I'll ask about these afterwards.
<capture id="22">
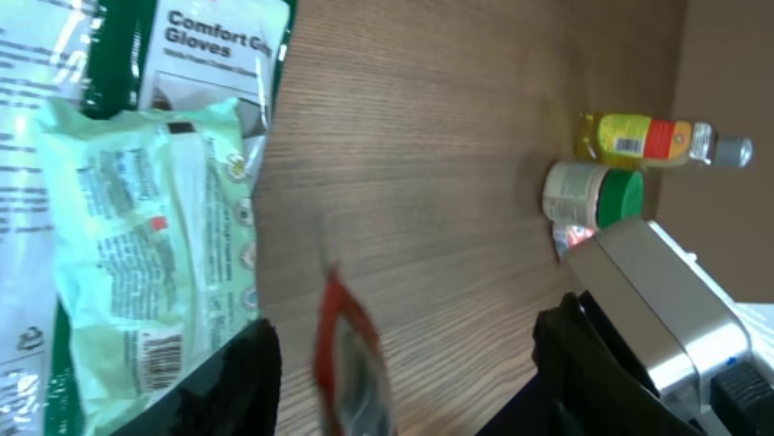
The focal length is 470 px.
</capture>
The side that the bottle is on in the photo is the right.
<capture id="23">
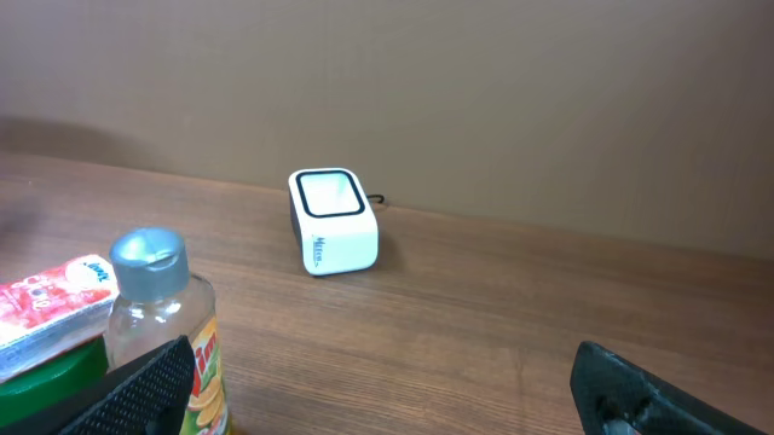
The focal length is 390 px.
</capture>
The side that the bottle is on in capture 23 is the left.
